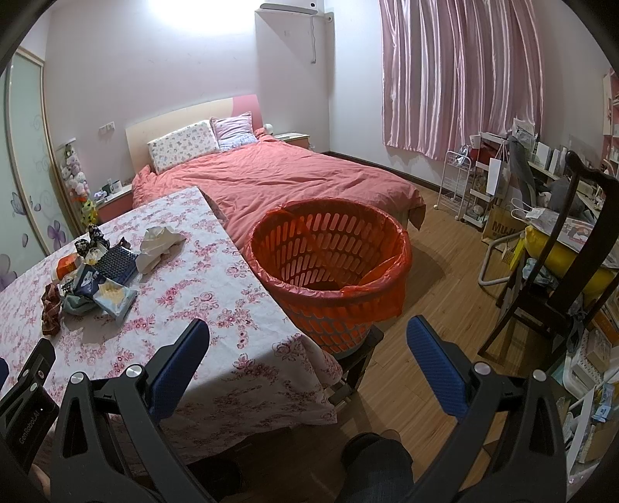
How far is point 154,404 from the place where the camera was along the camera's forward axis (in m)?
0.053

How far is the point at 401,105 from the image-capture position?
2039mm

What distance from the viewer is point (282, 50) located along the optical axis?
2083mm

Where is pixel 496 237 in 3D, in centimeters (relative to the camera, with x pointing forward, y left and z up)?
(141.4, -143.4, 11.3)

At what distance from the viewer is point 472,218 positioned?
5.512 feet

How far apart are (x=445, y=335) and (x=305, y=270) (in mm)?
838

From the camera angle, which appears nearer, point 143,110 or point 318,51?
point 143,110

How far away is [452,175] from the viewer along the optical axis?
196.5 centimetres

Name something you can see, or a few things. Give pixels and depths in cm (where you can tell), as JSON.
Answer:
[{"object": "orange basket", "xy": [402, 247], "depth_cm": 35.0}, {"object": "dark stool", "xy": [363, 350], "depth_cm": 49.4}, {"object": "pink cover", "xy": [278, 177], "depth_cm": 133.6}, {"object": "dark wooden chair", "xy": [561, 271]}]

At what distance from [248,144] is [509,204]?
2383mm

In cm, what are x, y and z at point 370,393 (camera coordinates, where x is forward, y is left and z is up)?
(78.4, -23.5, -54.5)

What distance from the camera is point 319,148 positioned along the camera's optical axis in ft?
10.250

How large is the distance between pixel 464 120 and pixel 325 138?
1.976 metres

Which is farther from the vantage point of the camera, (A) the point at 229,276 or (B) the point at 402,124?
(B) the point at 402,124

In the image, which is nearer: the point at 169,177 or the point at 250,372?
the point at 250,372

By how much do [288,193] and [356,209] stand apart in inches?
28.57

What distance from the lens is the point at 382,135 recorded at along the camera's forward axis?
244.3 cm

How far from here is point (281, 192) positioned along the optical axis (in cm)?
116.3
